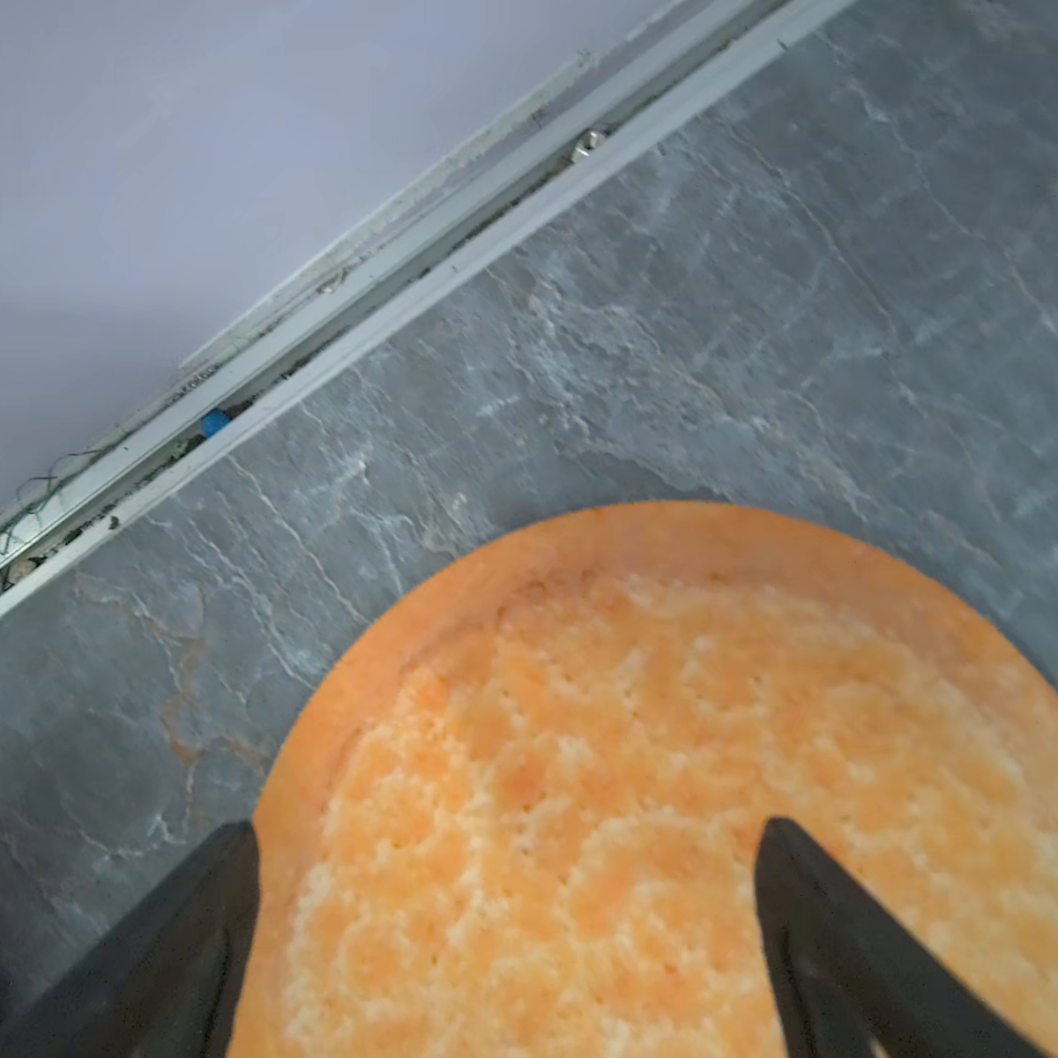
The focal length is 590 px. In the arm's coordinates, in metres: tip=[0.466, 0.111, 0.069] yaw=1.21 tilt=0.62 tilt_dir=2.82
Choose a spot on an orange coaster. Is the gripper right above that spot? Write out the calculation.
Orange coaster: pixel (661, 674)
Where the gripper would land: (491, 776)
Error right in the image ≈ 0.042 m
Error up in the image ≈ 0.023 m
Image right, in the arm's axes = (cos(yaw), sin(yaw)) = (cos(1.21), sin(1.21)) = (0.353, 0.936)
Image up, in the arm's axes = (-sin(yaw), cos(yaw)) = (-0.936, 0.353)
Move = error right × image right + error up × image up = 0.042 × (0.353, 0.936) + 0.023 × (-0.936, 0.353) = (-0.007, 0.047) m
New position = tip + move = (0.466, 0.111) + (-0.007, 0.047) = (0.459, 0.158) m
Distance to move = √((-0.007)² + 0.047²) = 0.048 m
Lined up (within 0.02 m)? 0.048 ≥ 0.02, so no
